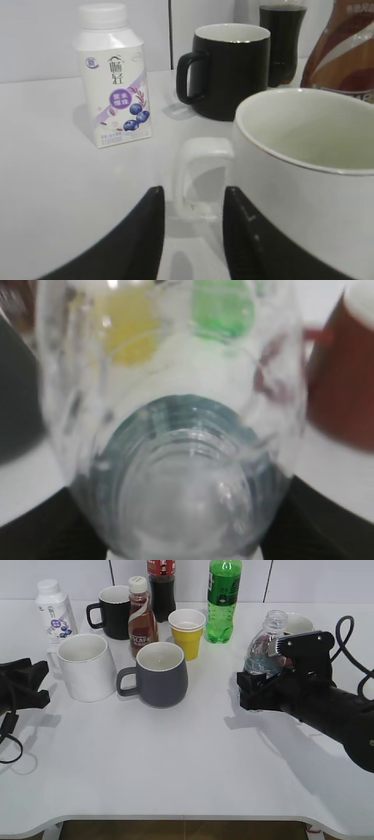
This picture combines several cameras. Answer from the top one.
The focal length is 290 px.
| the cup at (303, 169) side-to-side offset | right by 4.4 centimeters |
